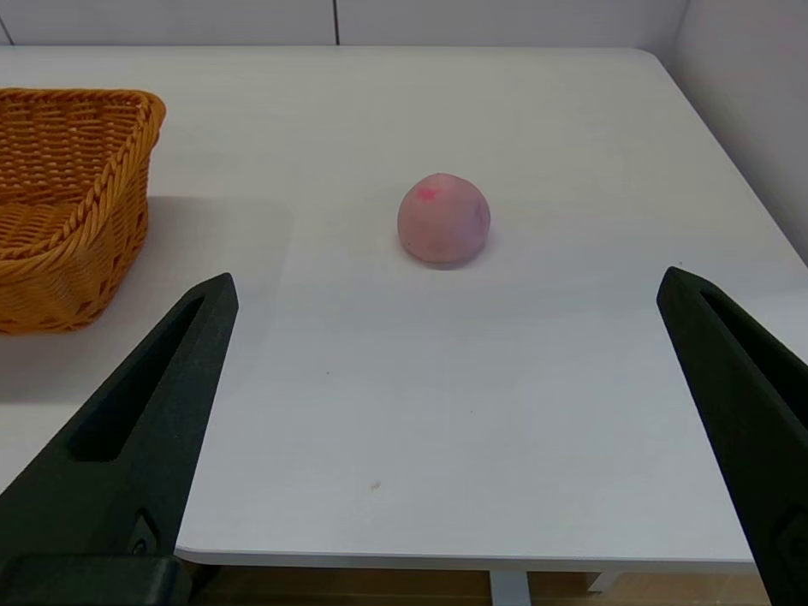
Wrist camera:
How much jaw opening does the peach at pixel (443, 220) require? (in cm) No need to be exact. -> 6 cm.
